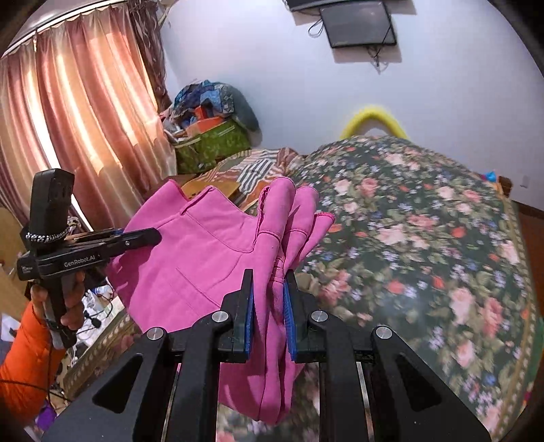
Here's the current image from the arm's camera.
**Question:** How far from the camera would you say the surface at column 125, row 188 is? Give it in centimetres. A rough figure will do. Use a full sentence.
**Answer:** The surface at column 125, row 188 sits 131 centimetres from the camera.

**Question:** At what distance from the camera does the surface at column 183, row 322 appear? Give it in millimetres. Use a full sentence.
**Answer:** Relative to the camera, the surface at column 183, row 322 sits at a depth of 160 millimetres.

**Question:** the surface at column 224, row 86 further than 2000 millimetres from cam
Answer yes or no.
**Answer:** No.

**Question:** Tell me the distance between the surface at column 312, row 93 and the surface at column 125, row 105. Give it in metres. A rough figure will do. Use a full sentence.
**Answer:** Measured in 3D, the distance from the surface at column 312, row 93 to the surface at column 125, row 105 is 1.46 metres.

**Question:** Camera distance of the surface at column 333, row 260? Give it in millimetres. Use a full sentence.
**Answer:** The depth of the surface at column 333, row 260 is 339 millimetres.

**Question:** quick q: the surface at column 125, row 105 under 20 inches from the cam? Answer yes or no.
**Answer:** No.

